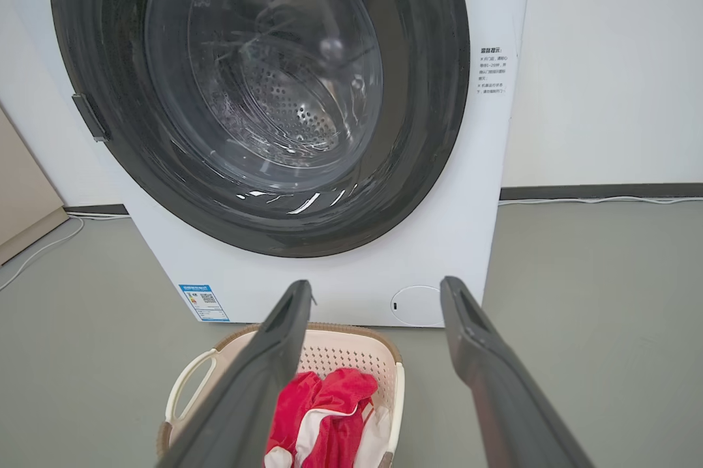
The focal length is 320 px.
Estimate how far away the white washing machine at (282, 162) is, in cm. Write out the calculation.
Real size ≈ 61.1 cm
Edge pixels: (103, 162), (502, 162)
Apparent size = 502 − 103 = 399 px
Depth = focal length × real size / apparent size = 320 × 61.1 / 399 = 49.0 cm
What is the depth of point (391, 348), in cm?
45.4
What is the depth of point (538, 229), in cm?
93.0
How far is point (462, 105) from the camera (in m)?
0.39
